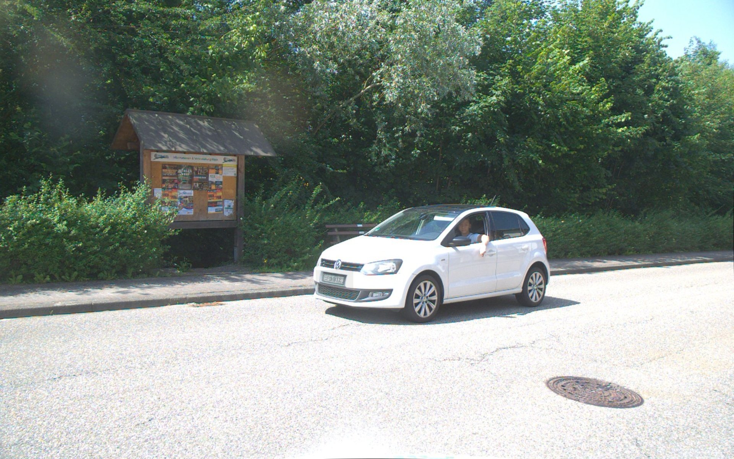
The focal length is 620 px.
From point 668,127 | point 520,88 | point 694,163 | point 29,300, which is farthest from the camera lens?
point 694,163

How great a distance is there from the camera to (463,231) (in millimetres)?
8509

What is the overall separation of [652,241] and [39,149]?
1923 centimetres

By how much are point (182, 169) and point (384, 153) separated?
19.3ft

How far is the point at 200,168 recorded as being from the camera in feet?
37.3

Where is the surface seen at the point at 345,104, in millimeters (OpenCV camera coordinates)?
(-704, -2967, 15927)

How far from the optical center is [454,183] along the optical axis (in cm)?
1939

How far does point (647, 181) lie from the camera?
2580 cm

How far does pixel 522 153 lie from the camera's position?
676 inches

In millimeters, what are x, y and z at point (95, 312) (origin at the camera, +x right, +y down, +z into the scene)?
(-3424, 1021, 7620)

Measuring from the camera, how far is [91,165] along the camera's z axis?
11358 mm

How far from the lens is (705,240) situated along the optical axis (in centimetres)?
2477

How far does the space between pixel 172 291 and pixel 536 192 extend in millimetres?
14230

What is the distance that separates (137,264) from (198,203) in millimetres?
2244

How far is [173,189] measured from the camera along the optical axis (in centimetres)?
1109

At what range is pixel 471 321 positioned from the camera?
7.74 meters

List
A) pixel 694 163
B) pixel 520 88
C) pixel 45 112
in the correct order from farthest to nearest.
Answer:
pixel 694 163 > pixel 520 88 > pixel 45 112

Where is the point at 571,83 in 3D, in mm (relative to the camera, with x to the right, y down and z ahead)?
(5422, -3690, 16853)

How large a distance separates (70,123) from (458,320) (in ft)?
27.2

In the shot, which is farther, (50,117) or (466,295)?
(50,117)

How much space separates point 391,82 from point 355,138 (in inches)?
177
